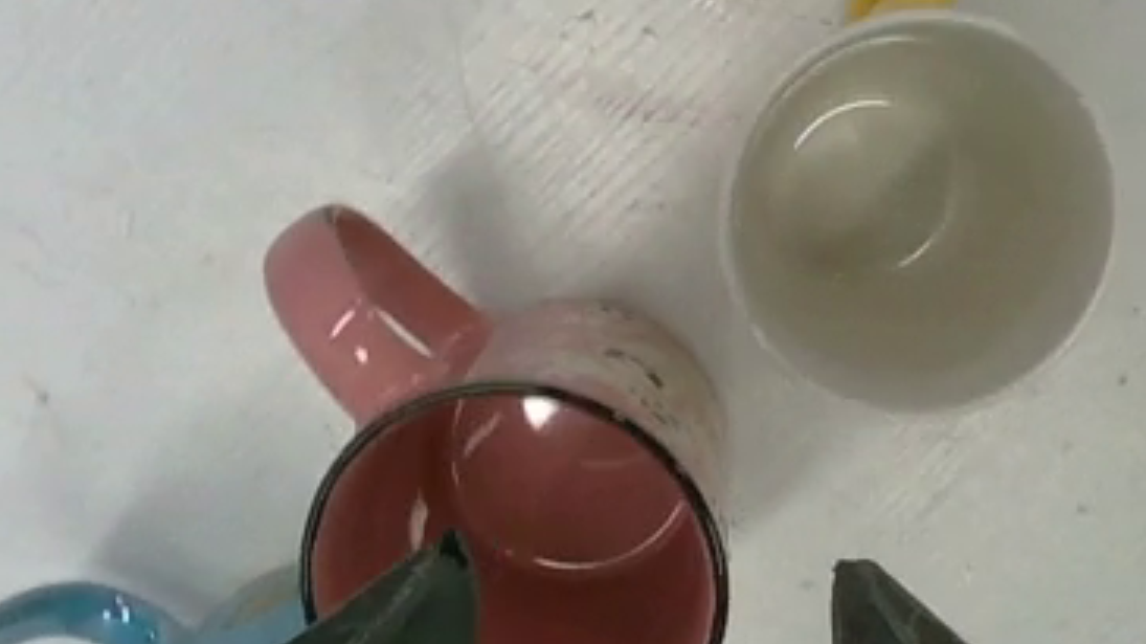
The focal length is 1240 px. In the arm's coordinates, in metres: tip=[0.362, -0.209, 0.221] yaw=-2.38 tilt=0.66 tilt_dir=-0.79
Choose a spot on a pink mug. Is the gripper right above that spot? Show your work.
Pink mug: pixel (551, 431)
Going straight down, the gripper lands at: (689, 354)
Gap right in the image ≈ -0.040 m
Gap up in the image ≈ -0.028 m
Image right, in the arm's axes = (cos(yaw), sin(yaw)) = (cos(-2.38), sin(-2.38)) = (-0.724, -0.690)
Image up, in the arm's axes = (-sin(yaw), cos(yaw)) = (0.690, -0.724)
Move = gap right · image right + gap up · image up = -0.040 · (-0.724, -0.690) + (-0.028) · (0.690, -0.724) = (0.010, 0.048) m
Target = tip + move = (0.362, -0.209) + (0.010, 0.048) = (0.372, -0.161) m
Distance to move = √(0.010² + 0.048²) = 0.049 m
Lined up (within 0.02 m)? 0.049 ≥ 0.02, so no
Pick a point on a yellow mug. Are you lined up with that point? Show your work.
Yellow mug: pixel (921, 190)
Going straight down, the gripper lands at: (689, 354)
Gap right in the image ≈ 0.061 m
Gap up in the image ≈ 0.040 m
Image right, in the arm's axes = (cos(yaw), sin(yaw)) = (cos(-2.38), sin(-2.38)) = (-0.724, -0.690)
Image up, in the arm's axes = (-sin(yaw), cos(yaw)) = (0.690, -0.724)
Move = gap right · image right + gap up · image up = 0.061 · (-0.724, -0.690) + 0.040 · (0.690, -0.724) = (-0.017, -0.071) m
Target = tip + move = (0.362, -0.209) + (-0.017, -0.071) = (0.345, -0.280) m
Distance to move = √((-0.017)² + (-0.071)²) = 0.073 m
Lined up (within 0.02 m)? 0.073 ≥ 0.02, so no
